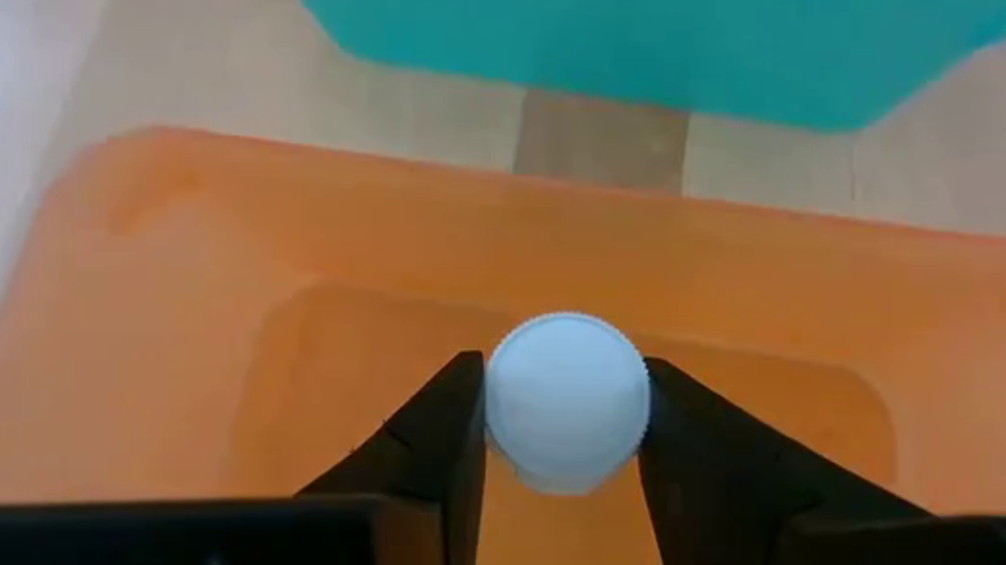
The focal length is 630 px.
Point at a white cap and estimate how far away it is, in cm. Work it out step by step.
Location: (567, 389)
Edge pixels: (567, 314), (567, 494)
Size in pixels = 494 - 314 = 180 px
Physical size ≈ 2.8 cm
Distance from the camera = focal length × physical size / size in pixels = 630 × 2.8 / 180 = 9.8 cm
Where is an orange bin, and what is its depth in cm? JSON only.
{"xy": [258, 281], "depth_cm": 14.5}
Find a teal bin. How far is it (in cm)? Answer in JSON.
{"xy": [782, 24], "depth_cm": 13.8}
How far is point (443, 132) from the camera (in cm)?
18.5
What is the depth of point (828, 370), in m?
0.16
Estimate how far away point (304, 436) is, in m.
0.16
